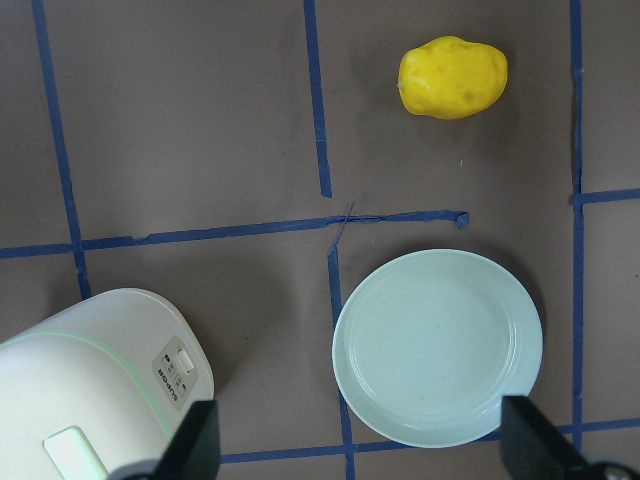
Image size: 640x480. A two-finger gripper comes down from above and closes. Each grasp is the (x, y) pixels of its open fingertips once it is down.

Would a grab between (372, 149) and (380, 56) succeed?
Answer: No

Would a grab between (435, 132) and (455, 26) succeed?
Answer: Yes

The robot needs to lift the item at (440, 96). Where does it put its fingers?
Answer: [[445, 131], [453, 27]]

